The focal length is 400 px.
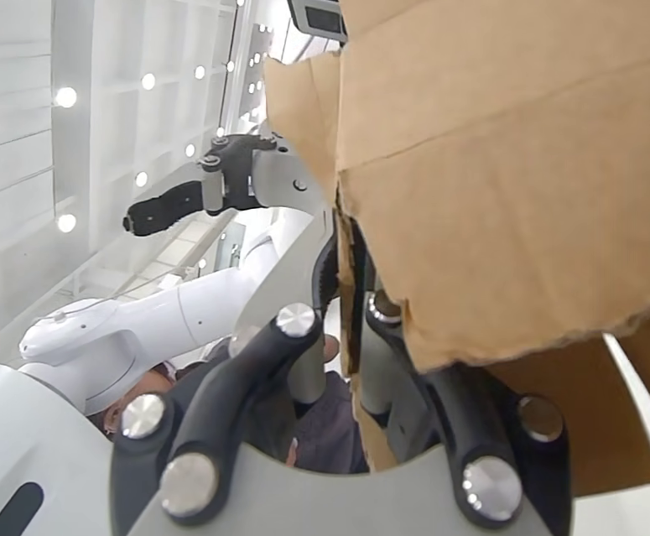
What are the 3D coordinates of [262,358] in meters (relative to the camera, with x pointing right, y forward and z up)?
(-0.012, 0.081, -0.017)

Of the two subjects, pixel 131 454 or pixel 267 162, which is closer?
pixel 131 454

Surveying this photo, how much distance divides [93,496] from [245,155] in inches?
13.63

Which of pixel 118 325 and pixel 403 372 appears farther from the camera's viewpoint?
pixel 118 325

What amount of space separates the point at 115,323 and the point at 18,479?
8.71 inches

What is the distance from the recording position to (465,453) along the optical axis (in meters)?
0.064

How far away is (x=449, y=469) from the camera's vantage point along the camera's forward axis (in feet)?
0.215

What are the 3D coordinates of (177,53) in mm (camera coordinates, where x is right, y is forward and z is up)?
(-2307, 5834, 3281)

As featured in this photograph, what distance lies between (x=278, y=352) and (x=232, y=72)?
8.046 meters

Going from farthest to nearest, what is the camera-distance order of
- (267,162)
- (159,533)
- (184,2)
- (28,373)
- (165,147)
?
(165,147)
(184,2)
(28,373)
(267,162)
(159,533)

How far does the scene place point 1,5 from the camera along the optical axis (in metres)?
3.528

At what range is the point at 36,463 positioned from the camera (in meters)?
0.363

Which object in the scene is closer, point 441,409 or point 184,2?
point 441,409

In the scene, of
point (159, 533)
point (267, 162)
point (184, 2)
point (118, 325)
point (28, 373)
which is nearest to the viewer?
point (159, 533)

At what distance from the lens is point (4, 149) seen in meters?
4.188

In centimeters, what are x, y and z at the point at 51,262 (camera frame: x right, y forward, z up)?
(-337.3, 512.8, 8.9)

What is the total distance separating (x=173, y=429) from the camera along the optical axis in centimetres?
7.5

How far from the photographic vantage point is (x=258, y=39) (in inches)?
267.77

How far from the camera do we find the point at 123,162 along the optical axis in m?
5.684

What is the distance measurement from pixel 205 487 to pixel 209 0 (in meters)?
7.559

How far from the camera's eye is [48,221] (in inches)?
194.18

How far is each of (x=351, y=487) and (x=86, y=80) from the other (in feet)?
18.921

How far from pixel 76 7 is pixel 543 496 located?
5.759 metres
